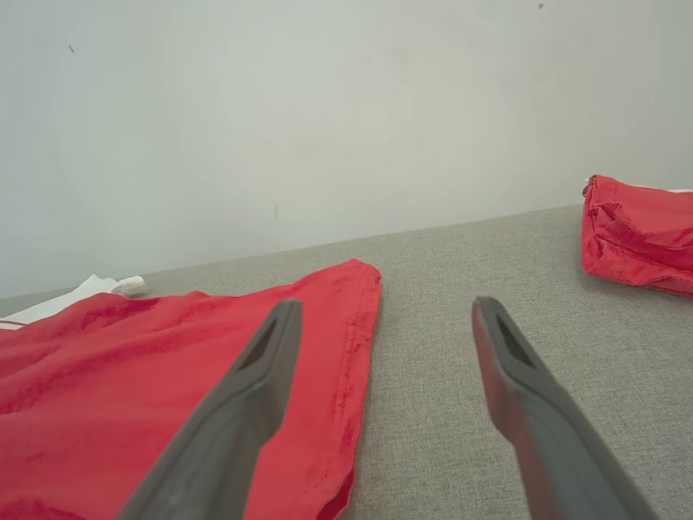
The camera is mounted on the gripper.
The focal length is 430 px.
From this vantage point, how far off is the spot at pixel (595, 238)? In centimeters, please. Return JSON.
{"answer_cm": 29.7}

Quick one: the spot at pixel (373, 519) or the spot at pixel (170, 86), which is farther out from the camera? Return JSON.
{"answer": "spot at pixel (170, 86)"}

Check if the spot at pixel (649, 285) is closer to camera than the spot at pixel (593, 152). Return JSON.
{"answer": true}

